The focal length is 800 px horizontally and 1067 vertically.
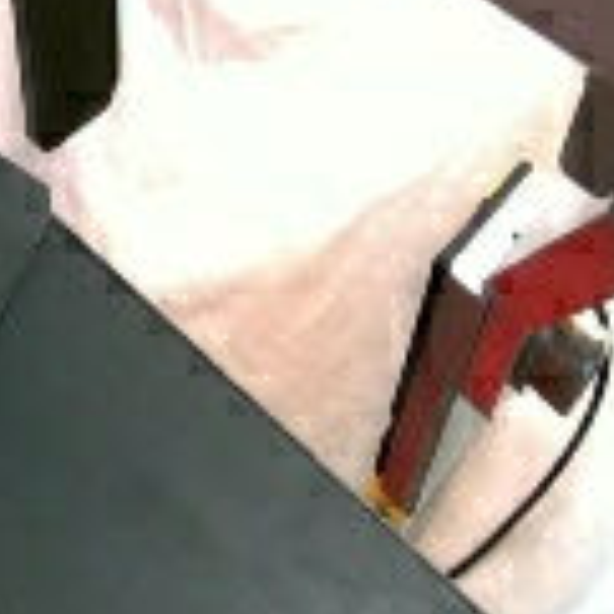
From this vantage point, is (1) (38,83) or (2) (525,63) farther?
(2) (525,63)

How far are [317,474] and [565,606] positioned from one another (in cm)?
17.4

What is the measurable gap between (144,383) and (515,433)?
0.831ft

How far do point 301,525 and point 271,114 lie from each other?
0.30 meters

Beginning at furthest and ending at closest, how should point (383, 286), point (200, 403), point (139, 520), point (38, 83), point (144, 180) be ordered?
point (144, 180) > point (383, 286) > point (200, 403) > point (139, 520) > point (38, 83)

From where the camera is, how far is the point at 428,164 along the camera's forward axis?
1.986ft

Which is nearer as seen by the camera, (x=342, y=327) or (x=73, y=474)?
(x=73, y=474)

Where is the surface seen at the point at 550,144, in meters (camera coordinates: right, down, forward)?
(0.160, -0.080, 0.579)

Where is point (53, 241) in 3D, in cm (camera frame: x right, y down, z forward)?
(-19.6, -3.9, 60.3)

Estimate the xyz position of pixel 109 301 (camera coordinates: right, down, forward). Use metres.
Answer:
(-0.143, -0.003, 0.565)

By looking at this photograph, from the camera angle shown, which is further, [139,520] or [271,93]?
[271,93]

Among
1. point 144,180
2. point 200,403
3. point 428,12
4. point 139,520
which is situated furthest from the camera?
point 144,180

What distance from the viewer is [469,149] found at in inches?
23.57

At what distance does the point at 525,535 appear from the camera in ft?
1.79

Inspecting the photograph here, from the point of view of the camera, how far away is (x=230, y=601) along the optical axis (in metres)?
0.43

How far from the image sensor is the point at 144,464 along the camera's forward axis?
0.48 metres

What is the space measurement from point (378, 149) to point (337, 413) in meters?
0.15

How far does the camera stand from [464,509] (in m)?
0.57

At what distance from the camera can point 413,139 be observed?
61.5cm

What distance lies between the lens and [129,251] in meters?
0.68

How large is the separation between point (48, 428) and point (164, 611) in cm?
12.9

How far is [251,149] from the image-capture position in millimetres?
672

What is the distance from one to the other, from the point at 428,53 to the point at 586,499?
26.9cm
